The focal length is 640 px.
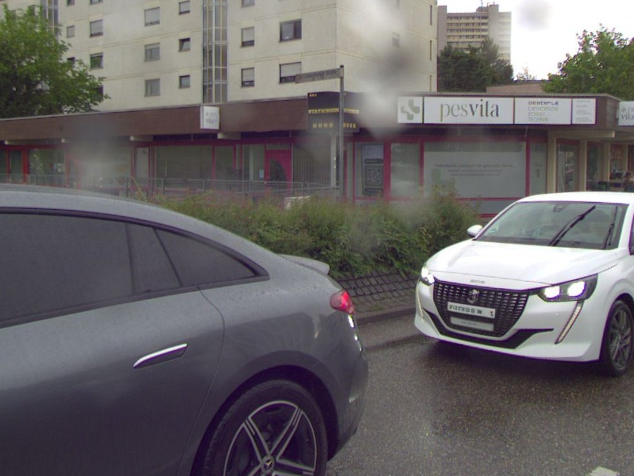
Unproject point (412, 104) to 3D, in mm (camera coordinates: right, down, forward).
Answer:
(2961, -4044, 20264)

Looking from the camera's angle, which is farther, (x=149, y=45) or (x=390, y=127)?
(x=149, y=45)

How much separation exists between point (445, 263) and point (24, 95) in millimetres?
38564

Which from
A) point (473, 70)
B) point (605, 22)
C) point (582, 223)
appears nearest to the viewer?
point (582, 223)

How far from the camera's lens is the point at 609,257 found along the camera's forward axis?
18.1ft

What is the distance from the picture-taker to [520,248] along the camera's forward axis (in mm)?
5834

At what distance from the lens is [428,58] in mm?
50983

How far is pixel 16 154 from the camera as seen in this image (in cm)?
3471

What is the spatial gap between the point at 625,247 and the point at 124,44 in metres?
51.0

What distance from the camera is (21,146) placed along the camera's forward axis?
33627mm

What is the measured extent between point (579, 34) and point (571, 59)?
179 centimetres

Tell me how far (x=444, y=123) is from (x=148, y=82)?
35027mm

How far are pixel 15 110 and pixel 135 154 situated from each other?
13643 millimetres

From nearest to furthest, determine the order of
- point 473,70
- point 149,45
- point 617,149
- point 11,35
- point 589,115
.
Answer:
point 589,115, point 617,149, point 11,35, point 149,45, point 473,70

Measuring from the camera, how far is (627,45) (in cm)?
4278

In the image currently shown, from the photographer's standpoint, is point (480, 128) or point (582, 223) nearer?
point (582, 223)

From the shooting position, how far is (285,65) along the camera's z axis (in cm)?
4216

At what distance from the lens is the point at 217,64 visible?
4764 centimetres

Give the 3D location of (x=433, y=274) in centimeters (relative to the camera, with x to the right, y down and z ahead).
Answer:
(104, 31, 602)

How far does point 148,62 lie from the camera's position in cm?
4930

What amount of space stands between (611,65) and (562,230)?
44.0 metres

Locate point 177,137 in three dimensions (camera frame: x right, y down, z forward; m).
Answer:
(-6.01, -4.11, 27.08)

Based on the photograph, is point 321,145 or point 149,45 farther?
point 149,45
